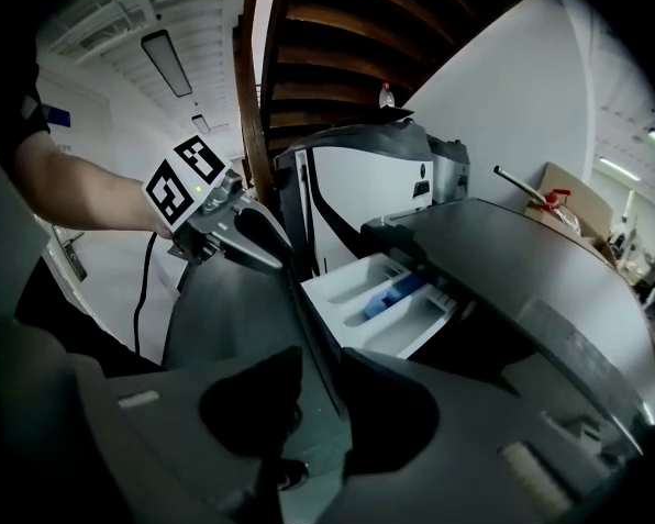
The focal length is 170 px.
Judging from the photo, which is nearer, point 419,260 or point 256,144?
point 419,260

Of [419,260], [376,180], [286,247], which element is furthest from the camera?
[376,180]

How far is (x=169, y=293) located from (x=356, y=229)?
1.994 meters

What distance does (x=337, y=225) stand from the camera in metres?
0.595

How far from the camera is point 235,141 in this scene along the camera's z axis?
3623 millimetres

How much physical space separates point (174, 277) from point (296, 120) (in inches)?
85.15

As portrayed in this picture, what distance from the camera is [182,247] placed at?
17.1cm

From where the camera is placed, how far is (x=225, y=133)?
10.853 feet

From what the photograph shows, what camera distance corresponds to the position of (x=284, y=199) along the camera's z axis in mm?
816

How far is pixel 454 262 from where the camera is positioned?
18.2cm

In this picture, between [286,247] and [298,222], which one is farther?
[298,222]

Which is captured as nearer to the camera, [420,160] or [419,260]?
[419,260]

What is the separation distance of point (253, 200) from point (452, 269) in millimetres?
285

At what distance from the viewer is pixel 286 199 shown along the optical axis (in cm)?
79.2

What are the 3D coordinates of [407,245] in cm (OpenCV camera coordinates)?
(11.3, -2.4, 22.4)

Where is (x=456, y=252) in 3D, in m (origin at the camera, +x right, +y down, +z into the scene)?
(0.179, -0.014, 0.200)

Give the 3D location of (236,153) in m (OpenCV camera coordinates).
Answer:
(-2.613, -3.208, 3.977)

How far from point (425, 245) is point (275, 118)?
5.070ft

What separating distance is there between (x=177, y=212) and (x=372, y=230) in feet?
0.881

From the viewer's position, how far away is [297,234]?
848mm

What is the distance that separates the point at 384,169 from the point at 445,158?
0.720 m

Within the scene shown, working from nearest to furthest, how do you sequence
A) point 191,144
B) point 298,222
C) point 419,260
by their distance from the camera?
1. point 191,144
2. point 419,260
3. point 298,222

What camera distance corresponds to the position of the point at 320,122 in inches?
49.50
